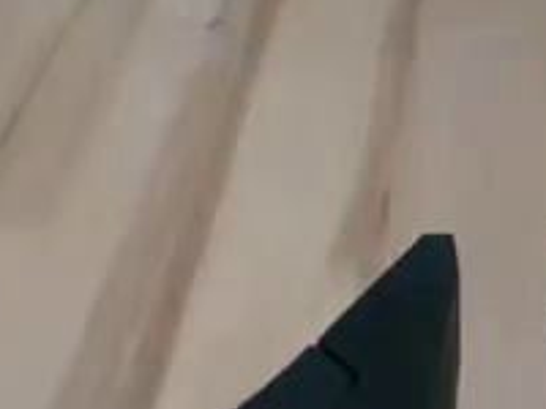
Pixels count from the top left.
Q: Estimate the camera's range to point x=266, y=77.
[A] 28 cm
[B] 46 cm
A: A
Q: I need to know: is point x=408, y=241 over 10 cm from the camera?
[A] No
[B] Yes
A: B
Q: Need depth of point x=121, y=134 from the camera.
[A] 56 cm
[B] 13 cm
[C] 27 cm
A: C
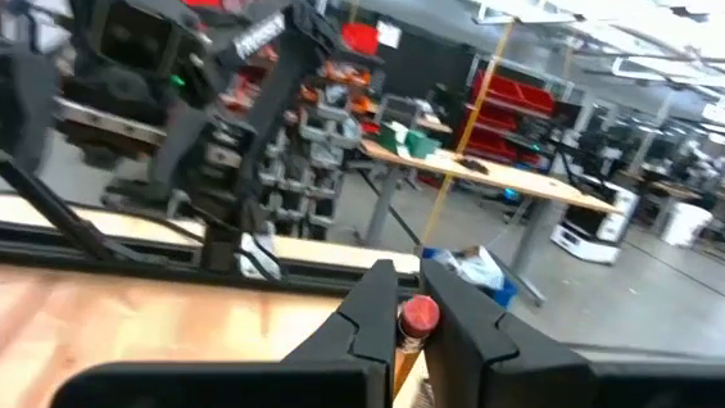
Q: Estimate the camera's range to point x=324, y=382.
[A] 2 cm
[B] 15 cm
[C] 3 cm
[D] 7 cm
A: C
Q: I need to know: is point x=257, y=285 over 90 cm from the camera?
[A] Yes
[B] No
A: B
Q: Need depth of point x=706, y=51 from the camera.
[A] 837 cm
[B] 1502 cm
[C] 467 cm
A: C
